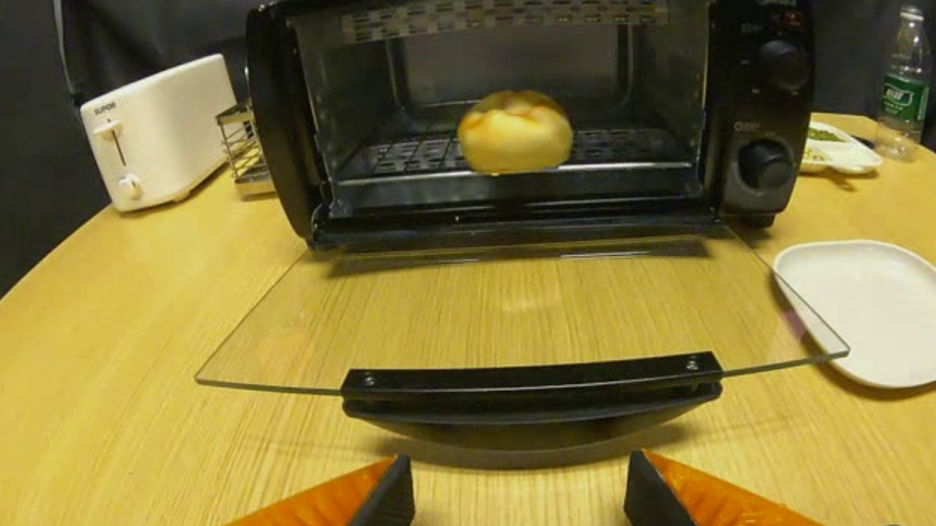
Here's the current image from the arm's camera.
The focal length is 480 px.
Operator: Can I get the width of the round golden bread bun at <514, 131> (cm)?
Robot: 6 cm
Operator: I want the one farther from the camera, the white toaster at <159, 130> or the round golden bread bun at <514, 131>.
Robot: the white toaster
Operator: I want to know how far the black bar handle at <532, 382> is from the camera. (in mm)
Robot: 155 mm
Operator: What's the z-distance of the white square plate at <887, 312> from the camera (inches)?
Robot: 9 in
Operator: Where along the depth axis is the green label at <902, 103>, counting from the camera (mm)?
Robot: 378 mm
